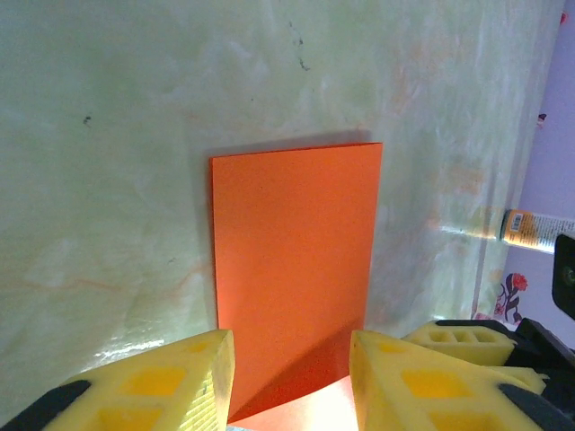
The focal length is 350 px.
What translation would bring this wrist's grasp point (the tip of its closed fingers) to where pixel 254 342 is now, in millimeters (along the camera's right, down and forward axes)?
(-14, 20, 41)

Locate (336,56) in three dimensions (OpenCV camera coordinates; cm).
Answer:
(2.0, -6.5, 14.4)

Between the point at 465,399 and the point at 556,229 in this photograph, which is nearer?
the point at 465,399

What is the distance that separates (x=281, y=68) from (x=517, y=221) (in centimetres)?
50.0

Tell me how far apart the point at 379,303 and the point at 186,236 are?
0.511ft

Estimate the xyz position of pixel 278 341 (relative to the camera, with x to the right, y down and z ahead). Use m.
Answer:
(-0.004, 0.053, 0.147)

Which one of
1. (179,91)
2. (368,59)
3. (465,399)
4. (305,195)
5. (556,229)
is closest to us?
(465,399)

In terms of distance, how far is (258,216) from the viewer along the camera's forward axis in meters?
0.12

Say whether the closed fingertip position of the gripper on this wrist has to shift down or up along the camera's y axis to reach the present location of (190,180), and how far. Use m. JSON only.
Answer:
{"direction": "up", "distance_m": 0.040}

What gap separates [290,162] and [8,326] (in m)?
0.09

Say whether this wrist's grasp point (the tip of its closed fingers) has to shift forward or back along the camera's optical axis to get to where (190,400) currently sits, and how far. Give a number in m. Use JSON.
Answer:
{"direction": "back", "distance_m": 0.034}

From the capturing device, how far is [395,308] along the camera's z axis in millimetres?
247

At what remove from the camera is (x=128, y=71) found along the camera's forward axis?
0.08 m

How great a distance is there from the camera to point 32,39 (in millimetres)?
70

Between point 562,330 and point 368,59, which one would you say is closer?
point 368,59

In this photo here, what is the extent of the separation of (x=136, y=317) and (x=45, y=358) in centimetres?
2.2

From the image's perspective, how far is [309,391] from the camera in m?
0.17

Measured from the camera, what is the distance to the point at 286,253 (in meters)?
0.14

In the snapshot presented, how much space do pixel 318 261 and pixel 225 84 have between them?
0.09 metres

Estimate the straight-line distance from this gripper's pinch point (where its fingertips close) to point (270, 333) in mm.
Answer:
51

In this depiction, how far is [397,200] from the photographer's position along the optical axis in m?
0.22

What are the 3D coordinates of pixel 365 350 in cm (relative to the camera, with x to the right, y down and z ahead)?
(1.8, 3.1, 7.9)

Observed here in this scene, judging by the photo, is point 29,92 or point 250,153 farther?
point 250,153

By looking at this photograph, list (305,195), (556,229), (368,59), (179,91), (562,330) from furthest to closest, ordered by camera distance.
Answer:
(562,330) > (556,229) > (368,59) > (305,195) > (179,91)

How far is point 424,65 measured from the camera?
20.9 centimetres

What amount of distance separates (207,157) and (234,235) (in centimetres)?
2.8

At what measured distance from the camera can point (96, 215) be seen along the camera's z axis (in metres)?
0.09
